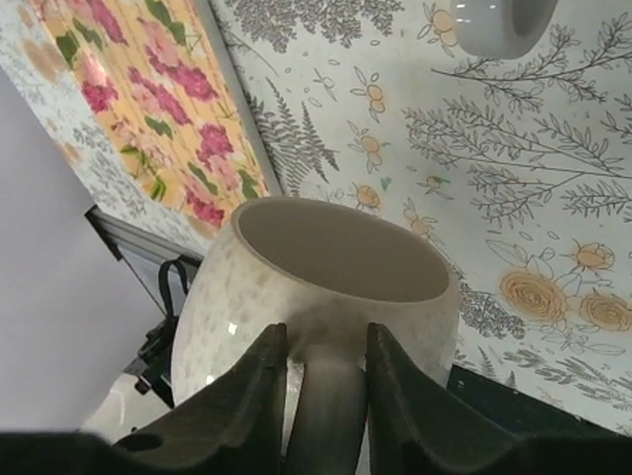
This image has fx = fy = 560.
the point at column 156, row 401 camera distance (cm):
54.4
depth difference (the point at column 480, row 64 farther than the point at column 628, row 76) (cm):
3.8
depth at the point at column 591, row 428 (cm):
36.6
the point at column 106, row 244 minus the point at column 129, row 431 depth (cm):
32.3
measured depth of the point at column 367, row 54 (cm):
28.1
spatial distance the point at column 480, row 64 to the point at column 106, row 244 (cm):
71.7
